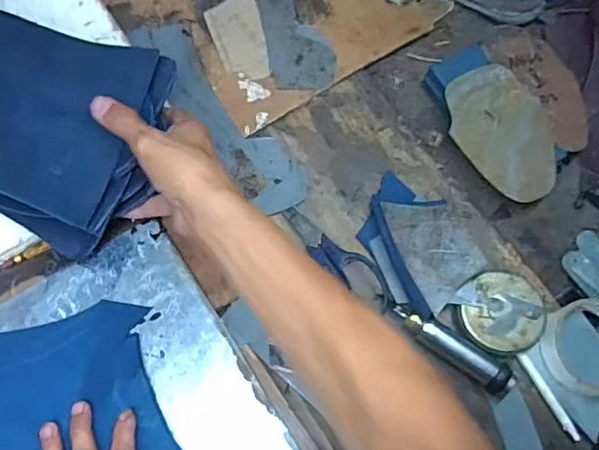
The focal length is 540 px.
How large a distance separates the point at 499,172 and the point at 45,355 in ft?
1.506

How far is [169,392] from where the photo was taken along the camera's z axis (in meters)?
0.443

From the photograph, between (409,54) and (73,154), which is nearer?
(73,154)

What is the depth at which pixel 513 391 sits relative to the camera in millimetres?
482

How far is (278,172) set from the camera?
54.2 cm

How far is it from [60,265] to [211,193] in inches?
7.84

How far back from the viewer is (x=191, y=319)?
0.467 metres

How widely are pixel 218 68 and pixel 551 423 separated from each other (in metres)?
0.475

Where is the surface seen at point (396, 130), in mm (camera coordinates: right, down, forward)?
(100, -94, 578)

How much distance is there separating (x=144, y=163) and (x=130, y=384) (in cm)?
18.9

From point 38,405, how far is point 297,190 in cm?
30.6

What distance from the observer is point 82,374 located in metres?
0.445

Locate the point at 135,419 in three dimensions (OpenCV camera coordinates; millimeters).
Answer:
(-137, 161, 423)

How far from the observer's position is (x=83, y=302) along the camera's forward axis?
46.8cm

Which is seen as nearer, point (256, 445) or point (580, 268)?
point (256, 445)

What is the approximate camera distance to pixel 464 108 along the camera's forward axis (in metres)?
0.570

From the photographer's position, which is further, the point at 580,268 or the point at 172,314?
the point at 580,268

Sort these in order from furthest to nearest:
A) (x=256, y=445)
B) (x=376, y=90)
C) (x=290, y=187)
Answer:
(x=376, y=90) → (x=290, y=187) → (x=256, y=445)

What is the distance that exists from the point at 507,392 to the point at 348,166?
10.37 inches

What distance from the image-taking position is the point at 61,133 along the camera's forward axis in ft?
1.437

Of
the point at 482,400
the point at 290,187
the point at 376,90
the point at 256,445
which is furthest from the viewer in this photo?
the point at 376,90

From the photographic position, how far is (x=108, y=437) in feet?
1.366

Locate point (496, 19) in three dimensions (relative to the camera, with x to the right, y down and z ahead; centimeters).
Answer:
(21.3, -22.0, 63.0)
